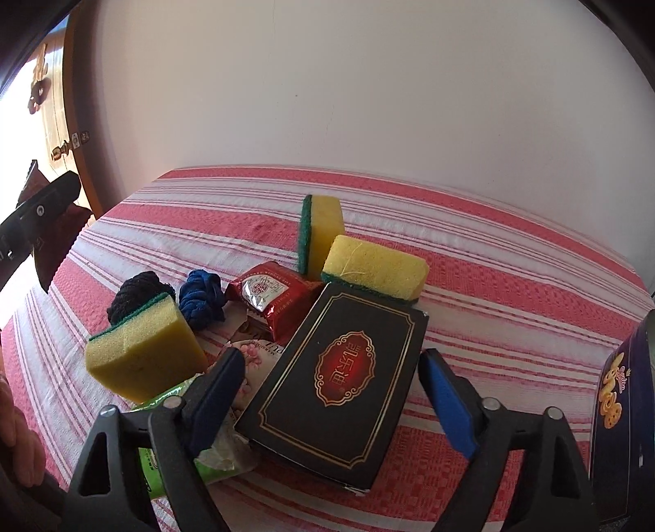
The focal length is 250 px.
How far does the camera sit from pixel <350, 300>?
12.8 centimetres
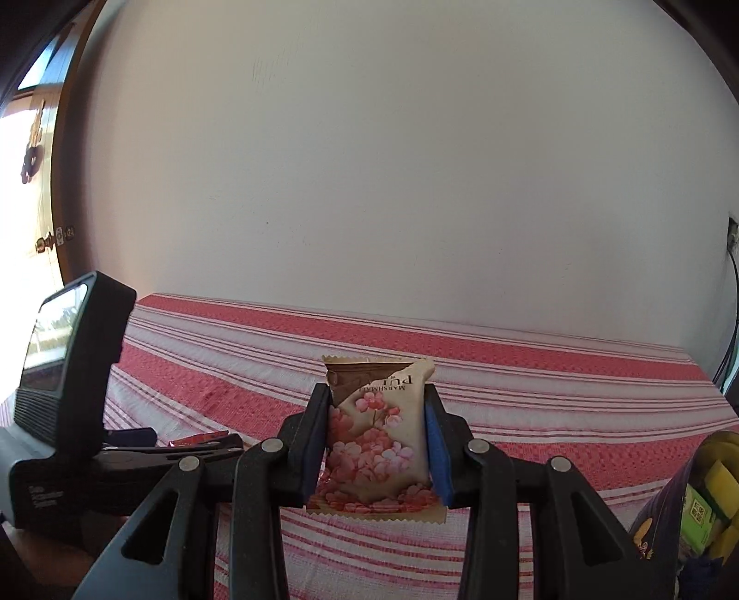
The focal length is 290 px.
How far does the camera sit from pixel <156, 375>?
25.3 centimetres
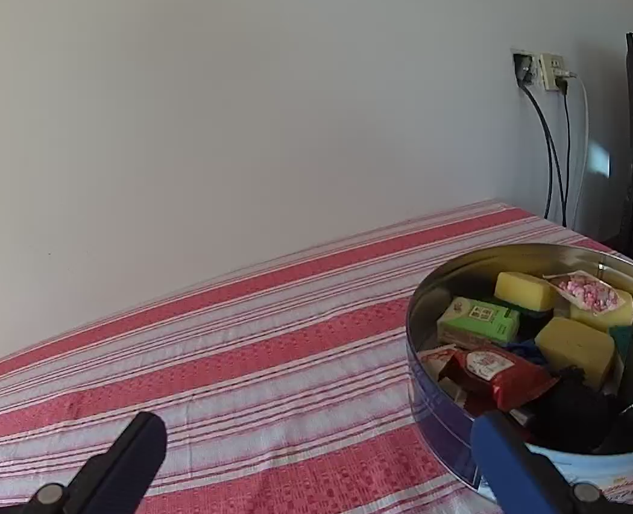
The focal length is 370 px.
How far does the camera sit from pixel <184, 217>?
54.1 centimetres
